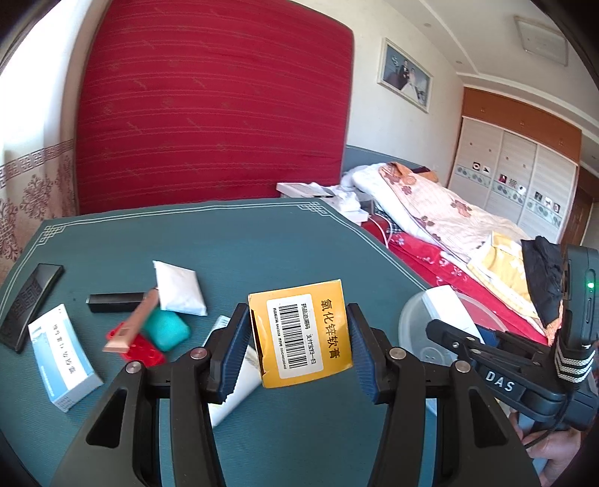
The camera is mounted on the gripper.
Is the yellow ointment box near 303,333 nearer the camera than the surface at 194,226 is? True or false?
true
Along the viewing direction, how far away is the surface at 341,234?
Looking through the camera, the surface at 341,234 is about 0.482 m away.
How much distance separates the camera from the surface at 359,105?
From the lens, the surface at 359,105 is about 1.732 m away.
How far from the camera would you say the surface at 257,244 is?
The z-distance from the camera to the surface at 257,244 is 0.388 m.
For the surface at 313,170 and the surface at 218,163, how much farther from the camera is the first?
The extra depth of the surface at 313,170 over the surface at 218,163 is 0.382 m.
